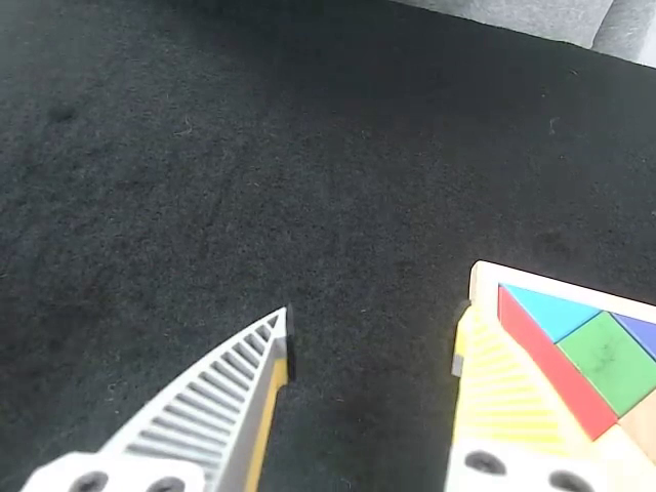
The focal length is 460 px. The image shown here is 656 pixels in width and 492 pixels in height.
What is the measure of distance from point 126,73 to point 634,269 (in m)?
0.301

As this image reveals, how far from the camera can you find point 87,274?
200 mm

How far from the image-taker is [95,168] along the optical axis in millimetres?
233

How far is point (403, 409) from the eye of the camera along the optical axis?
0.607 feet

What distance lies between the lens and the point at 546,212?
0.255m

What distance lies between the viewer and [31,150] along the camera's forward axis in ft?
0.770

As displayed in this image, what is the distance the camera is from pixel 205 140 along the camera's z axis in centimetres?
25.3

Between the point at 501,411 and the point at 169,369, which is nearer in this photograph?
the point at 501,411

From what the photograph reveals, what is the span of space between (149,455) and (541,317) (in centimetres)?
18.2

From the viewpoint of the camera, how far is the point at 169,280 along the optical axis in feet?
0.666

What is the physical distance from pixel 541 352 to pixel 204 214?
163mm

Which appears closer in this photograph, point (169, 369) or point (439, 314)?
point (169, 369)

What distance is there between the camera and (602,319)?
8.49 inches

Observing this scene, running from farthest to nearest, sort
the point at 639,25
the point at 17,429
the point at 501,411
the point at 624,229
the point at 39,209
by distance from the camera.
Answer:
the point at 639,25
the point at 624,229
the point at 39,209
the point at 17,429
the point at 501,411

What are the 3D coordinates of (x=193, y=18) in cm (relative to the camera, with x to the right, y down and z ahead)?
(-8.4, -15.1, 31.9)

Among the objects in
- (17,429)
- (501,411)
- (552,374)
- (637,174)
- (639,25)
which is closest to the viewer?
(501,411)

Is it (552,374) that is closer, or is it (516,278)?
(552,374)

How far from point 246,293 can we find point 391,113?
15.1 centimetres

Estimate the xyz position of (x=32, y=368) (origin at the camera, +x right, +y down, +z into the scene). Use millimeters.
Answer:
(-107, 48, 175)

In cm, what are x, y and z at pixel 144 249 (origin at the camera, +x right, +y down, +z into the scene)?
(-7.8, 0.4, 21.0)

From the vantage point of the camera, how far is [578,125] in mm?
303

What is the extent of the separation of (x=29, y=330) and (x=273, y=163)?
135 mm

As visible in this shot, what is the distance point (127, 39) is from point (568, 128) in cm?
28.6
